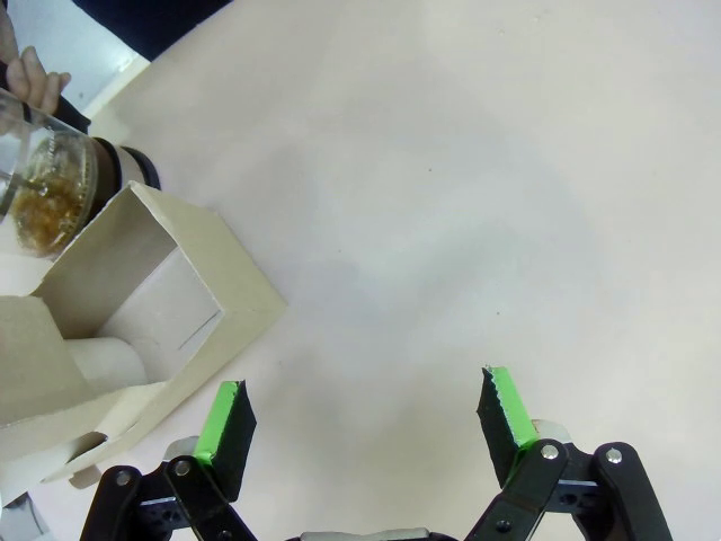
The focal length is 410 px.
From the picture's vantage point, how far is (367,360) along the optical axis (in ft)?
0.790

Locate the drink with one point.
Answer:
(45, 192)

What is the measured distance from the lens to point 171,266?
0.864 feet

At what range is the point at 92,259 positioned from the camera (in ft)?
0.666

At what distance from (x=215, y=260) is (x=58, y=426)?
113 mm

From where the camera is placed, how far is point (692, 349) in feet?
0.689

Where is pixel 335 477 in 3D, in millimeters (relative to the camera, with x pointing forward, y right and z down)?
(238, -16, 127)

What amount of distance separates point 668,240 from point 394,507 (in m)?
0.252

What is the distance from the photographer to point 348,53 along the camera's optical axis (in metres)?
0.258

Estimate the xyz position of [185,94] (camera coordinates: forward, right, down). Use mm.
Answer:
(274, -135, -141)

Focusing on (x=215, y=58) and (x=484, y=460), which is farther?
(x=215, y=58)

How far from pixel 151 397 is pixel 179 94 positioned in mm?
227

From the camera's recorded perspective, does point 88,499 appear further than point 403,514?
Yes

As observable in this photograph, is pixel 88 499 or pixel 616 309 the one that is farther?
pixel 88 499

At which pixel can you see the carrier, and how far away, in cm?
(125, 327), 26.5 cm

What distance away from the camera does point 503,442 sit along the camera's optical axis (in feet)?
0.343

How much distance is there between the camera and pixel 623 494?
71 millimetres

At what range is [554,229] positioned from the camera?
23.1 centimetres

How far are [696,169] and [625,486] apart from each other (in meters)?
0.266
